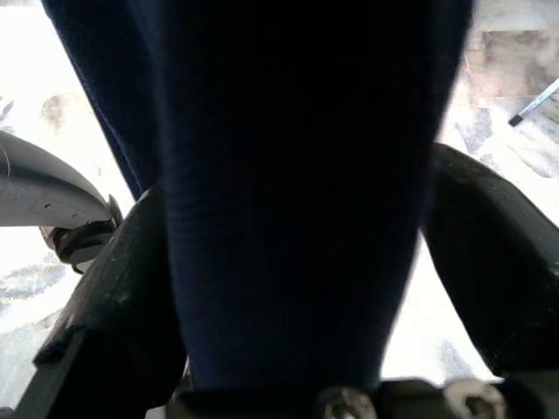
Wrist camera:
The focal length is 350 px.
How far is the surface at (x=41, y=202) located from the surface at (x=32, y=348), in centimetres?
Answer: about 55.5 centimetres
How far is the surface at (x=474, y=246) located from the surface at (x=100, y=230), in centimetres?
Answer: about 48.4 centimetres
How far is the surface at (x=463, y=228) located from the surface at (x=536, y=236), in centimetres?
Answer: about 1.4 centimetres
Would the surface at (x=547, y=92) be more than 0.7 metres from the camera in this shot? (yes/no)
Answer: yes
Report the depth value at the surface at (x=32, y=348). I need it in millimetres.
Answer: about 739 millimetres
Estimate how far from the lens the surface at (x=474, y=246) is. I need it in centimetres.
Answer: about 6.9 centimetres
